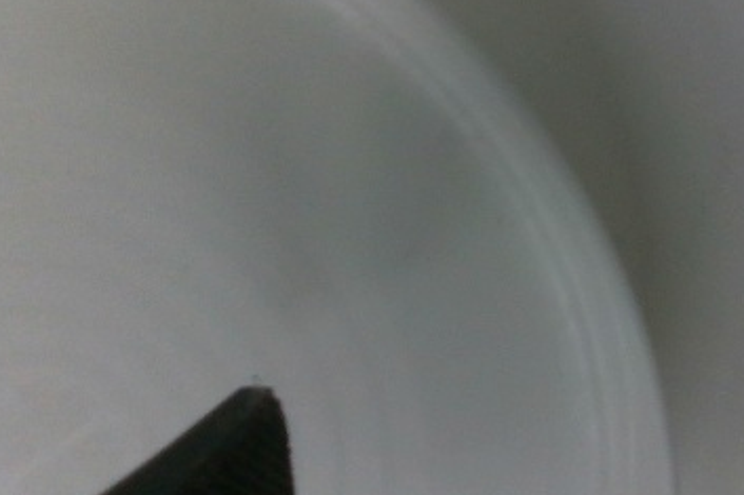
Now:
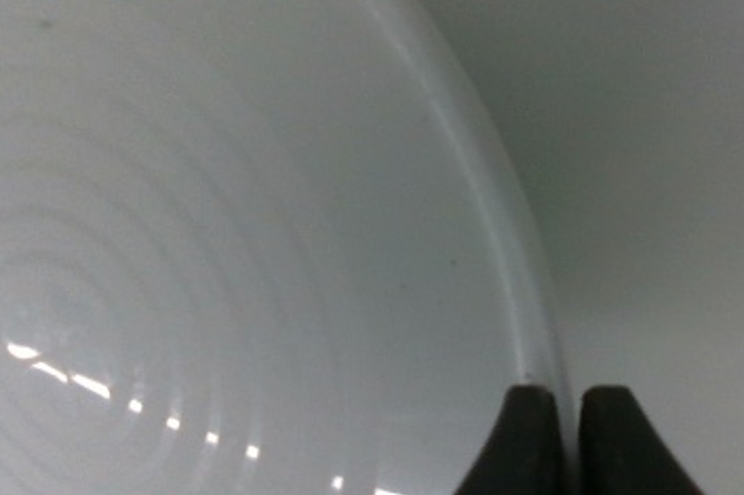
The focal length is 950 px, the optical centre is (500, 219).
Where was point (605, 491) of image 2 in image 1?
on the gripper
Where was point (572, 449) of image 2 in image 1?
on the gripper
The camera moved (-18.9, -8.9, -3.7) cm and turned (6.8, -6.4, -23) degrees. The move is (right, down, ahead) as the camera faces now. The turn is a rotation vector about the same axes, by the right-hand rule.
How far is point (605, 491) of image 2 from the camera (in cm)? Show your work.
In image 1: it moves with the camera, so can't triangulate
Estimated depth ~ 9.2 cm
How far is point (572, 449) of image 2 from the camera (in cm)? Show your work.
In image 1: it moves with the camera, so can't triangulate
Estimated depth ~ 11.8 cm
